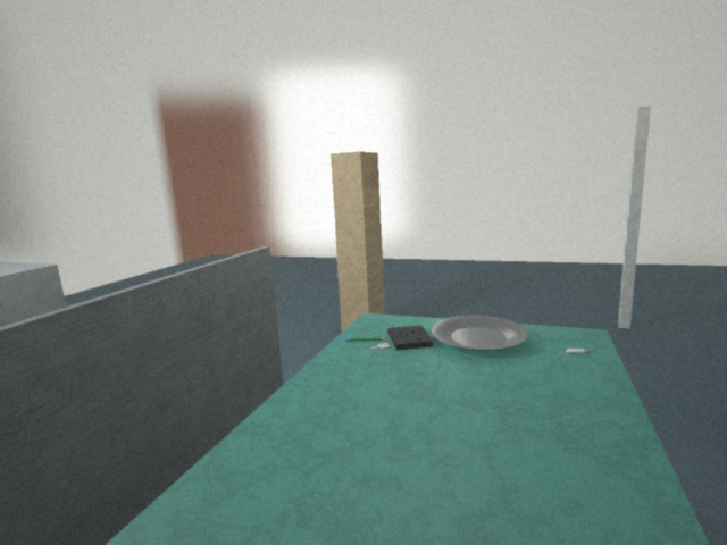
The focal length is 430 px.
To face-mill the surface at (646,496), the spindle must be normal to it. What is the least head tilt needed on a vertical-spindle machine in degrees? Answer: 0
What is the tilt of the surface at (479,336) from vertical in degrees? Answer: 90
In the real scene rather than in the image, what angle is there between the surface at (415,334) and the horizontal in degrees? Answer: 0
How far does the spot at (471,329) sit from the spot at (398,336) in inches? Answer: 8.0
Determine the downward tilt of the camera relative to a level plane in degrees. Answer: 13
